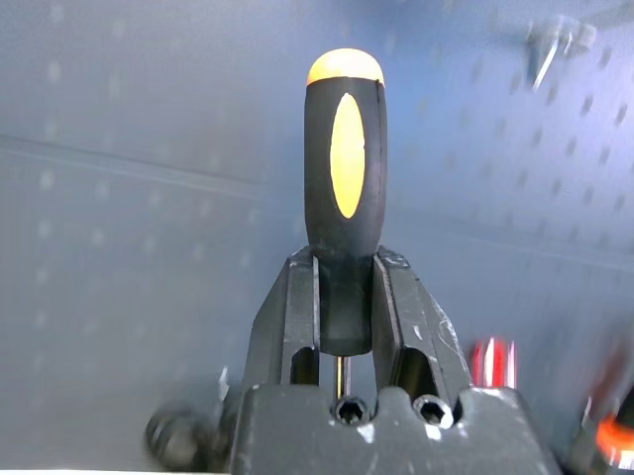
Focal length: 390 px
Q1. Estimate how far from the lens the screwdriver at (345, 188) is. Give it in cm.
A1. 10.4 cm

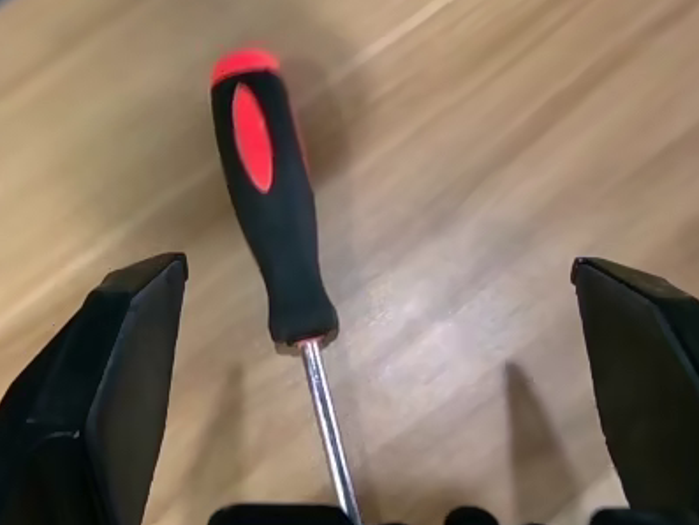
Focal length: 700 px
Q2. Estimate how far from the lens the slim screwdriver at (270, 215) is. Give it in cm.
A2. 17.9 cm

